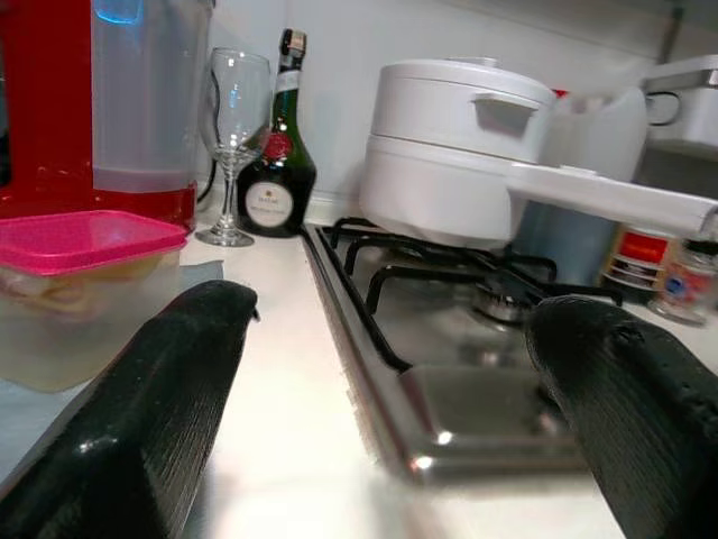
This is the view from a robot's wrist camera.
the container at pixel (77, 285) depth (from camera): 199 millimeters.
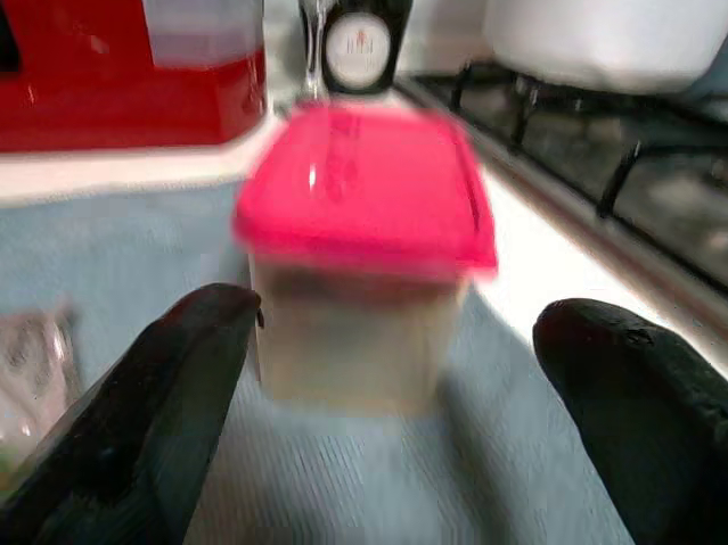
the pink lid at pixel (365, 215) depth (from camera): 110 millimeters.
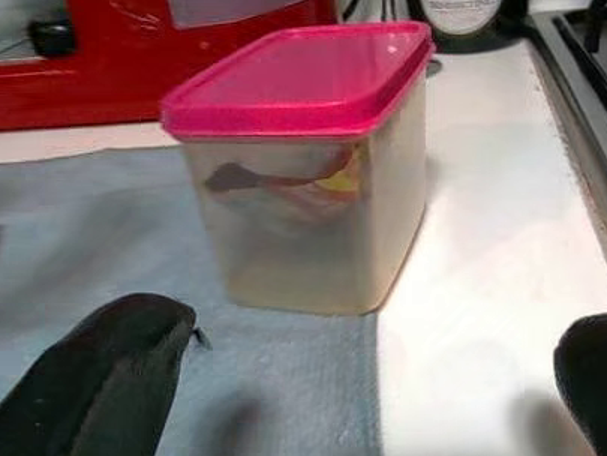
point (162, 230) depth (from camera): 241 millimeters.
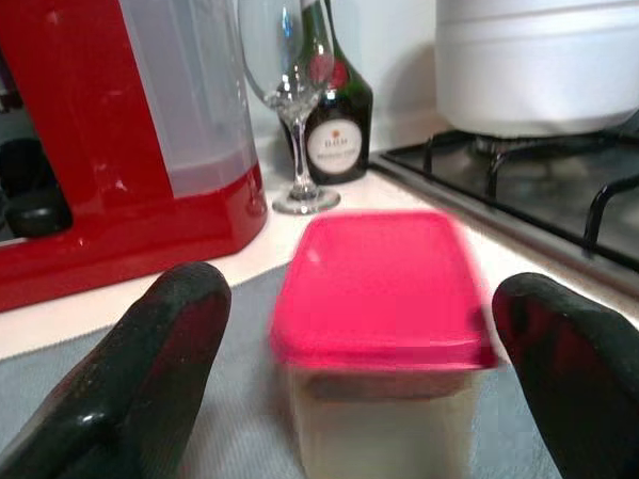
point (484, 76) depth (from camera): 371 millimeters.
